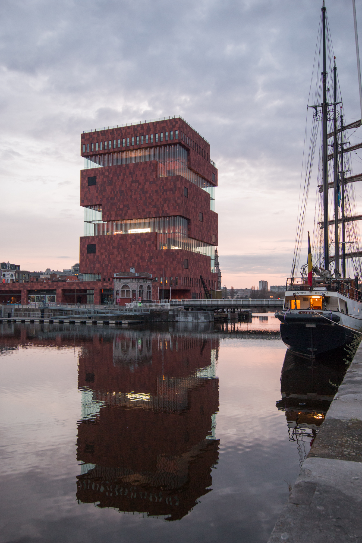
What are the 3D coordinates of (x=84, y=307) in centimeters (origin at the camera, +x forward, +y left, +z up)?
(7944, 1980, -739)

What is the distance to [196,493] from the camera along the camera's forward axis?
9719 millimetres

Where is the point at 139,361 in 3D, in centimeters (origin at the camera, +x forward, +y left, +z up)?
(3075, 326, -716)

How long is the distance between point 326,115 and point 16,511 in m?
41.7

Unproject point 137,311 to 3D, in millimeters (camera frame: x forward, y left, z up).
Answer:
(74312, 8349, -7696)

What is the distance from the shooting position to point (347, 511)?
14.5ft

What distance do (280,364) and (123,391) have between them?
14.1m

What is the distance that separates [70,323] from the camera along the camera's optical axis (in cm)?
7381

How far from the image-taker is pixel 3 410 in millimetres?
17125

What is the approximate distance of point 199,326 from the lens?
6744cm

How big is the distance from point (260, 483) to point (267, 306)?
63710mm

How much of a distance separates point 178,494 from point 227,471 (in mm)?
1778

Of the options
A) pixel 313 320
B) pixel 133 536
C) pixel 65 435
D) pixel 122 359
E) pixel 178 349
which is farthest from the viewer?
pixel 178 349

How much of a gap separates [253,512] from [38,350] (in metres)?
33.0

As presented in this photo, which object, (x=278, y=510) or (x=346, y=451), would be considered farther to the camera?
(x=278, y=510)

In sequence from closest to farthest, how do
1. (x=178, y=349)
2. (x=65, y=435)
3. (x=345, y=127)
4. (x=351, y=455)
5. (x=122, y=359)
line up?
(x=351, y=455) → (x=65, y=435) → (x=122, y=359) → (x=178, y=349) → (x=345, y=127)

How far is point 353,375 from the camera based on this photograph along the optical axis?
1245 centimetres

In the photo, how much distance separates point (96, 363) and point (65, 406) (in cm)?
1205

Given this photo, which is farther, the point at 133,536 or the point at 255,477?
the point at 255,477

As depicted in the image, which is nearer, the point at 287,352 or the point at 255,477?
the point at 255,477

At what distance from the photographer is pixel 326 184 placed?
121ft

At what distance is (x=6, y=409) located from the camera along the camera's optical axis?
17219 mm

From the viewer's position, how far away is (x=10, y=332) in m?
56.8
